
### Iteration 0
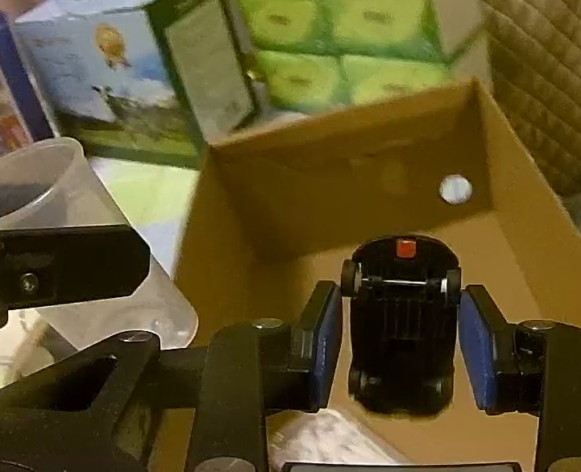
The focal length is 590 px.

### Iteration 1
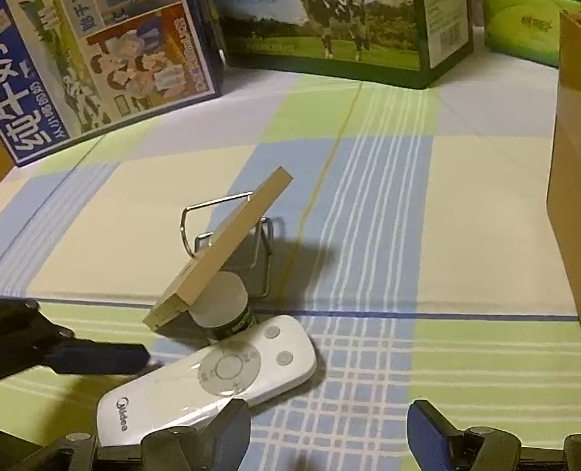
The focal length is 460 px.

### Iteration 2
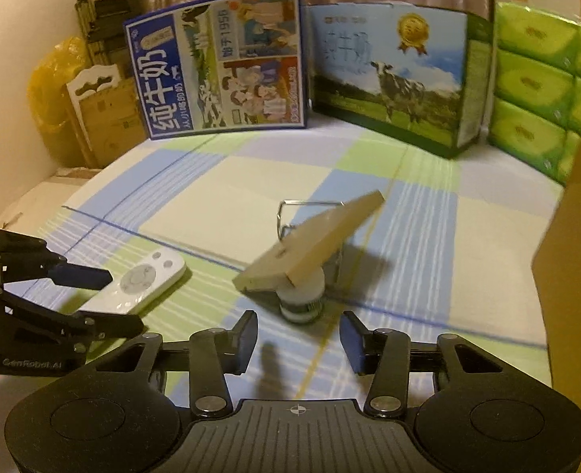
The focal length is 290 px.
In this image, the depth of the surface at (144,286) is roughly 204 millimeters.
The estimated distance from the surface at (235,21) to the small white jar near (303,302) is 381 millimeters.
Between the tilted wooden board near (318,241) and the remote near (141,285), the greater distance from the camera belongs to the remote.
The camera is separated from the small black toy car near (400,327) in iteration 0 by 136 millimeters.
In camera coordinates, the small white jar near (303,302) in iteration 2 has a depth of 170 millimeters.
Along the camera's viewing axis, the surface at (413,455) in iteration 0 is 347 millimeters out.
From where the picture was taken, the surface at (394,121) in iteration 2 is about 381 millimeters away.
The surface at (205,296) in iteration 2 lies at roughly 208 millimeters from the camera.
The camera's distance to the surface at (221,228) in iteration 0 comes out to 435 millimeters.
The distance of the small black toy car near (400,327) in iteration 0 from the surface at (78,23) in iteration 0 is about 606 millimeters.
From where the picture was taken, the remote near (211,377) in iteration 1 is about 209 millimeters away.
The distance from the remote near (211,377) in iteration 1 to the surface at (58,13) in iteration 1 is 410 millimeters.
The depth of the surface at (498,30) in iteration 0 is 671 millimeters.
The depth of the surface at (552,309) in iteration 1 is 204 millimeters.
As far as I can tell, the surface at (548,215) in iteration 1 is 250 millimeters from the camera.
